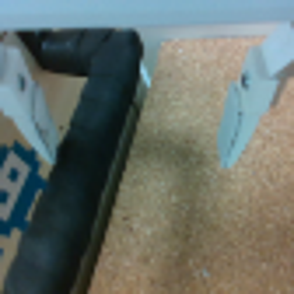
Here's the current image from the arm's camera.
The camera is 30.2 centimeters above the table.
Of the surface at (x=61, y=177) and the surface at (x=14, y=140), the surface at (x=61, y=177) is higher.
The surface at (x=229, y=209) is 0.0 centimeters above the table.
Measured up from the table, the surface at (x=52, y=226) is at 15.6 centimeters.
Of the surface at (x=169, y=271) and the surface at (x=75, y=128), the surface at (x=169, y=271) is lower.
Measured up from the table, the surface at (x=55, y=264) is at 15.3 centimeters.
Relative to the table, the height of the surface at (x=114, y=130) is 14.6 centimeters.
